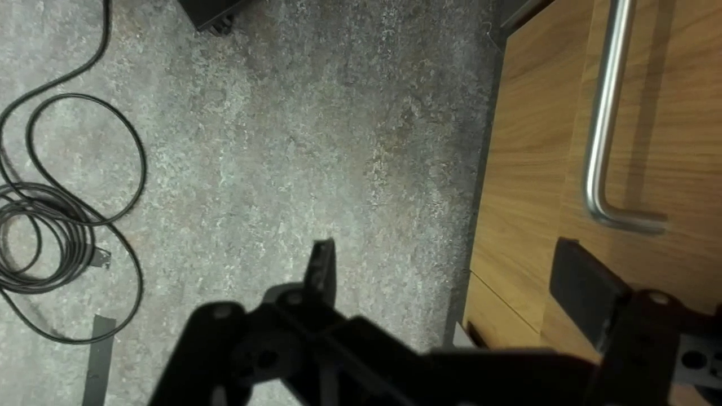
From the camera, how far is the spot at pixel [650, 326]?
9.7 cm
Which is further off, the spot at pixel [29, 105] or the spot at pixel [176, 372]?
The spot at pixel [29, 105]
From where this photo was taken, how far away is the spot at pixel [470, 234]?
92.4 cm
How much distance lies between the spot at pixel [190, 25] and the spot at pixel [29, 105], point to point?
38.7 cm
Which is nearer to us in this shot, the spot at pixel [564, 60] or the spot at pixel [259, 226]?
The spot at pixel [564, 60]
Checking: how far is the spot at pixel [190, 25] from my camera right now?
87.2 cm
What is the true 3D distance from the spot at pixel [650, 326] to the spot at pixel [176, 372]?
10.7 cm
